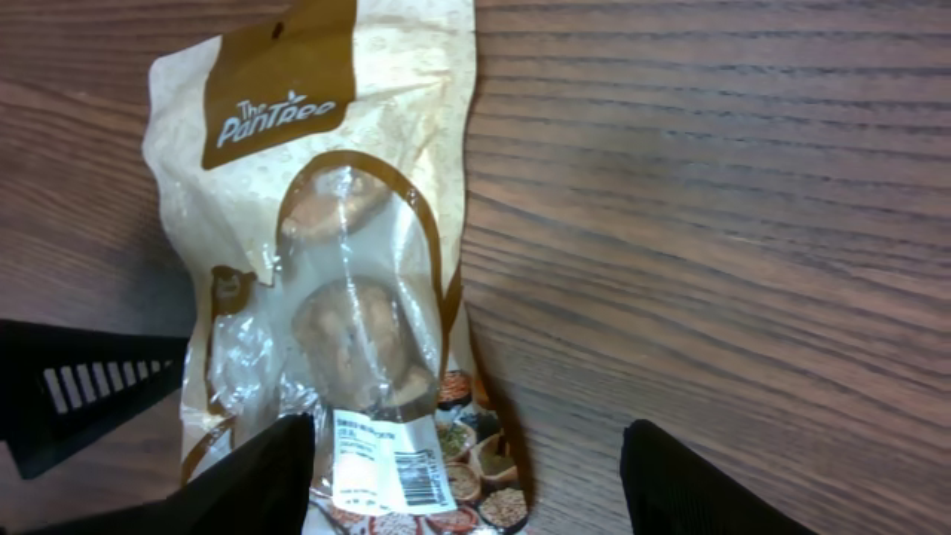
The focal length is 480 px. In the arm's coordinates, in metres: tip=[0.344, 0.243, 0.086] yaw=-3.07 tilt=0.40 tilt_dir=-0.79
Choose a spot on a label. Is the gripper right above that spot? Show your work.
Label: pixel (391, 480)
Going straight down, the gripper lands at: (537, 328)
Error right in the picture ≈ -0.050 m
Error up in the picture ≈ -0.058 m
Picture right, in the arm's axes = (cos(yaw), sin(yaw)) = (cos(-3.07), sin(-3.07)) = (-0.997, -0.072)
Picture up, in the arm's axes = (-sin(yaw), cos(yaw)) = (0.072, -0.997)
Move = error right · picture right + error up · picture up = -0.050 · (-0.997, -0.072) + (-0.058) · (0.072, -0.997) = (0.046, 0.061) m
Goal = tip + move = (0.344, 0.243) + (0.046, 0.061) = (0.390, 0.304) m
Distance to move = √(0.046² + 0.061²) = 0.076 m
Lined up (within 0.02 m)? 0.076 ≥ 0.02, so no
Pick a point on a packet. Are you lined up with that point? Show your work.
Packet: pixel (302, 147)
Going straight down, the gripper lands at: (537, 328)
Error right in the picture ≈ -0.084 m
Error up in the picture ≈ 0.066 m
Picture right, in the arm's axes = (cos(yaw), sin(yaw)) = (cos(-3.07), sin(-3.07)) = (-0.997, -0.072)
Picture up, in the arm's axes = (-sin(yaw), cos(yaw)) = (0.072, -0.997)
Move = error right · picture right + error up · picture up = -0.084 · (-0.997, -0.072) + 0.066 · (0.072, -0.997) = (0.089, -0.060) m
Goal = tip + move = (0.344, 0.243) + (0.089, -0.060) = (0.433, 0.183) m
Distance to move = √(0.089² + (-0.060)²) = 0.107 m
Lined up (within 0.02 m)? 0.107 ≥ 0.02, so no
